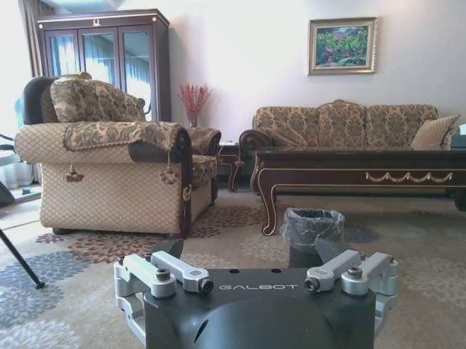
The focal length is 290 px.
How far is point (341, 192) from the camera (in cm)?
274.5
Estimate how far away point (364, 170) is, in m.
1.603
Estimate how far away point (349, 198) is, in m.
2.754
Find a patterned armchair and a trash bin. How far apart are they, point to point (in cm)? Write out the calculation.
Patterned armchair: pixel (127, 174), depth ≈ 163.4 cm
Trash bin: pixel (304, 225), depth ≈ 113.4 cm
Difference in the image plane ≈ 91.4 cm
Depth difference = 163.4 − 113.4 = 50.0 cm
Straight-line distance = √(difference in the image plane² + depth difference²) = √(91.4² + 50.0²) = 104.2 cm
